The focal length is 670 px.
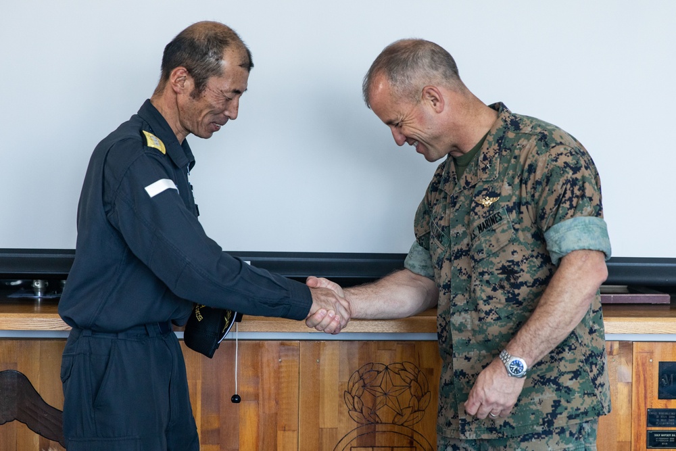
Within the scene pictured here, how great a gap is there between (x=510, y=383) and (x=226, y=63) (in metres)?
1.09

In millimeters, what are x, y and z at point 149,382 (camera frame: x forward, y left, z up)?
(1714, 482, -400)

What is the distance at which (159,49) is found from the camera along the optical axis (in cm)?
242

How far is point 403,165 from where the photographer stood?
248cm

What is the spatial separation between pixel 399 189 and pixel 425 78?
81 centimetres

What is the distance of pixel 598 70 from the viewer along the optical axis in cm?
246

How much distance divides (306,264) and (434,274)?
0.60 m

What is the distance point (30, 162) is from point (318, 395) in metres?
1.34

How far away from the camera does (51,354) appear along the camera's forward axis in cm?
215

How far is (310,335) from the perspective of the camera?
215cm

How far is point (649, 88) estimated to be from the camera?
8.11 ft

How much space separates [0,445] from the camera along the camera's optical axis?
2172 millimetres

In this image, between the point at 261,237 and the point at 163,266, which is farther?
the point at 261,237

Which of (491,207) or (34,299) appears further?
(34,299)

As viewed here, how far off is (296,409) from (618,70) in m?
1.67

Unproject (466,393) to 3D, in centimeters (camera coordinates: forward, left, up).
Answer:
(174, -33, -44)

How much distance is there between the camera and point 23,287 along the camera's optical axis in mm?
2449

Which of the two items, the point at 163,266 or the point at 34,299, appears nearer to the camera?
the point at 163,266

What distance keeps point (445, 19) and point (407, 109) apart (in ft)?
2.79

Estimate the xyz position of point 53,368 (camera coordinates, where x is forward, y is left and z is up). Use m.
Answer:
(2.15, 0.91, -0.46)

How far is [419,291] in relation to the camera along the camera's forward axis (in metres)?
2.06
